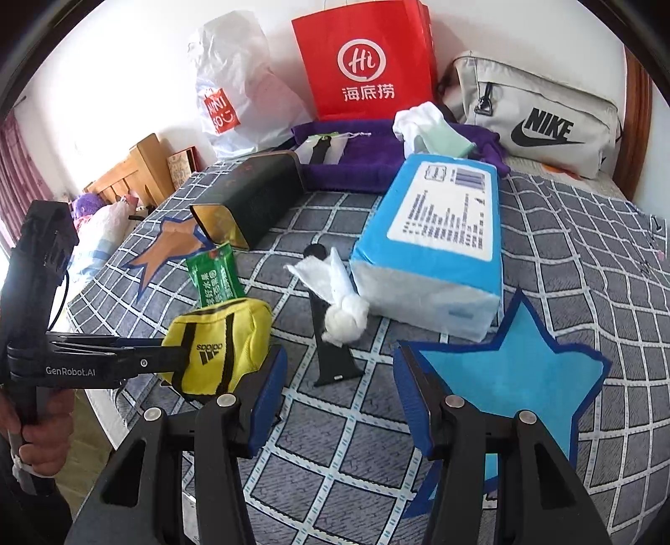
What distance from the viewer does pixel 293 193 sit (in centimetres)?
29.4

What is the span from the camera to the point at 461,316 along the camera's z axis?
14.0cm

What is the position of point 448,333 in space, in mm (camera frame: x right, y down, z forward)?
(73, 33, 161)

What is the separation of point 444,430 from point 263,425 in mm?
59

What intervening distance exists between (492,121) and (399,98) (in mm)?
162

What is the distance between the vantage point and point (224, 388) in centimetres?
14.8

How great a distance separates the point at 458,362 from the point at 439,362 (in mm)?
12

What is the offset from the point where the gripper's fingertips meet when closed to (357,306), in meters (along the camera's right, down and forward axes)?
(0.010, -0.023, 0.033)

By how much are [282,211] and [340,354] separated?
0.192 meters

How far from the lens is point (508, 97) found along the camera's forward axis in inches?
10.21

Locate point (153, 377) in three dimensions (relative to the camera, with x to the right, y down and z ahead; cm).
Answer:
(-16.7, 8.3, 17.6)

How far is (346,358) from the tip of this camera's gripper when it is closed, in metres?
0.036

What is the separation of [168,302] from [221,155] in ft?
1.437

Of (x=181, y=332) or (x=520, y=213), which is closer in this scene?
(x=181, y=332)

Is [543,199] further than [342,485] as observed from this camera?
Yes

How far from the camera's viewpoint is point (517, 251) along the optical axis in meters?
0.194

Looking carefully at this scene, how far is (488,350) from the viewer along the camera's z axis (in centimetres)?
14.5

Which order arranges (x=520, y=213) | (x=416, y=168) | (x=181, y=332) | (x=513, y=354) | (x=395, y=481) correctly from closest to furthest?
(x=395, y=481) → (x=513, y=354) → (x=181, y=332) → (x=416, y=168) → (x=520, y=213)

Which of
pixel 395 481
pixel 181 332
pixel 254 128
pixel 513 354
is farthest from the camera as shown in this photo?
pixel 254 128

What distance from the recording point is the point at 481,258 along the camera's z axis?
0.418ft

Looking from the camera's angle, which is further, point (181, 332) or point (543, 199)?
point (543, 199)

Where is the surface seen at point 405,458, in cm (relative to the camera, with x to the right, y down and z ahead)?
(3.6, 9.6, 11.7)

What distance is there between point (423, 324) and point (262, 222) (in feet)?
0.637

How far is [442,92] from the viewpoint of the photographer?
345mm

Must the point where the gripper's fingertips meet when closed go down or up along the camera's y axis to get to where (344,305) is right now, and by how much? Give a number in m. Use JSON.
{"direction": "up", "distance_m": 0.023}

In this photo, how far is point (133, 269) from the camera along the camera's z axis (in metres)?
0.299

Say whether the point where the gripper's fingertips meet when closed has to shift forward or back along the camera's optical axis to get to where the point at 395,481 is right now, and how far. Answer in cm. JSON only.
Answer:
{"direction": "back", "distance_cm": 2.0}
